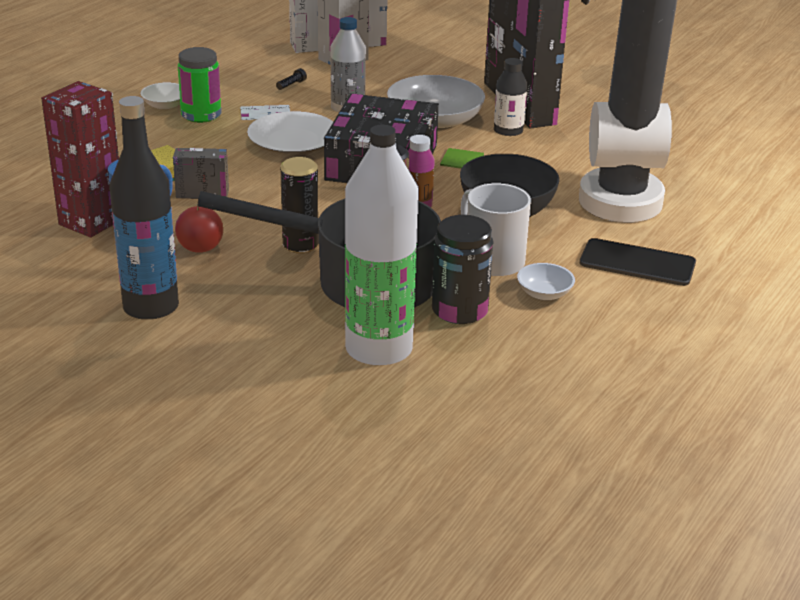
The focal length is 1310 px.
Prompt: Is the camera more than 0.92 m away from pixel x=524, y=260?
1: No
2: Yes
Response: 2

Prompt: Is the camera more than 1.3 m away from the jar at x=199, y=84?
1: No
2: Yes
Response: 2

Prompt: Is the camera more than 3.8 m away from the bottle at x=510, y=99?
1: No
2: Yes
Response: 1

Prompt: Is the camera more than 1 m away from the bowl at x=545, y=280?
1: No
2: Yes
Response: 2

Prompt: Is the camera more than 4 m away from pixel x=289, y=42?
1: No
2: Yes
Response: 1

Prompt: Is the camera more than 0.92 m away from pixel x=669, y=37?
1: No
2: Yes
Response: 2

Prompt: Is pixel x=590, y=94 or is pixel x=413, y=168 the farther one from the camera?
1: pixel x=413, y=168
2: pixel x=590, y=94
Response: 2

